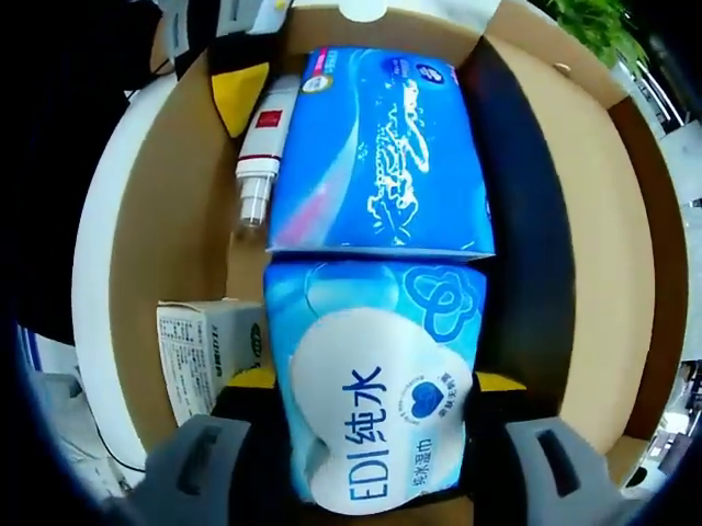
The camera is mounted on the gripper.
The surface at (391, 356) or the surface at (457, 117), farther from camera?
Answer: the surface at (457, 117)
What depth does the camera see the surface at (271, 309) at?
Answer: 8 cm
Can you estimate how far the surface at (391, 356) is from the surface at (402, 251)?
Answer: 4 cm
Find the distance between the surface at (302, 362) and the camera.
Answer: 8 cm
